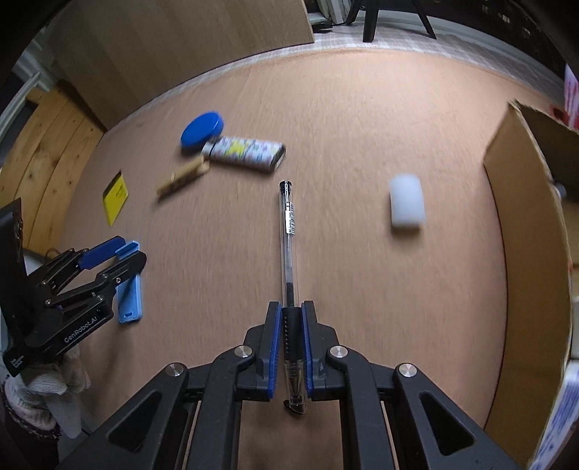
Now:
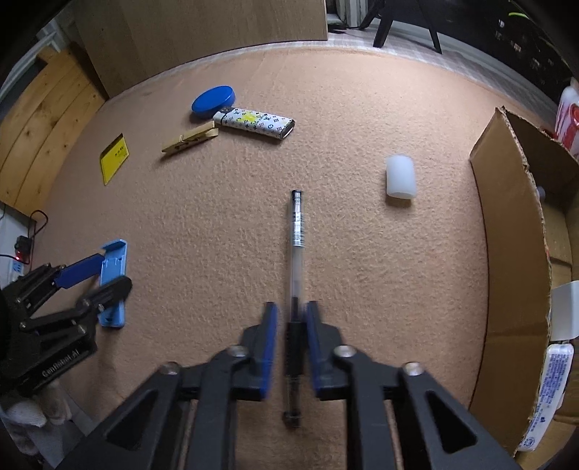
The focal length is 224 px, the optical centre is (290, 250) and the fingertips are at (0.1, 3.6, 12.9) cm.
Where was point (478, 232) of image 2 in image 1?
[496, 254]
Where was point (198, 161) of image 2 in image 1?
[192, 201]
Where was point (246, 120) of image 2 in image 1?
[235, 152]
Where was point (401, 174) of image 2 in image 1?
[407, 198]
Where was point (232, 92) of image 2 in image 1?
[219, 118]
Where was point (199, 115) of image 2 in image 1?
[189, 148]
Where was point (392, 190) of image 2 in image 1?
[398, 219]
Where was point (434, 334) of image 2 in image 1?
[446, 370]
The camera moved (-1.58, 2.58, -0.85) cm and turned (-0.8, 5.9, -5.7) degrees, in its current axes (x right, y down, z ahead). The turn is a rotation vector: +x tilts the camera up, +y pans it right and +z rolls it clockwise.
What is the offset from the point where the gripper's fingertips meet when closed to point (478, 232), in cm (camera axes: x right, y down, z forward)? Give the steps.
In image 1: (496, 254)
Lens distortion: too large to triangulate
Depth by eye ~ 12.2 cm
Right of the camera ~ 13.9 cm
Down from the camera ~ -1.3 cm
From the fingertips = (right, down, depth) - fingertips = (13.9, -1.3, 12.2) - (0.1, 3.6, 12.9) = (13.8, -4.9, -0.7) cm
Between the fingers? no
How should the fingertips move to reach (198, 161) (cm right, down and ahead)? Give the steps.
In image 1: (192, 201)
Lens distortion: too large to triangulate
Depth by eye ~ 17.8 cm
Right of the camera ~ -8.3 cm
Down from the camera ~ -8.0 cm
From the fingertips = (right, down, depth) - fingertips = (-8.3, -8.0, 17.8) - (0.1, 3.6, 12.9) = (-8.4, -11.6, 4.9) cm
Between the fingers? no
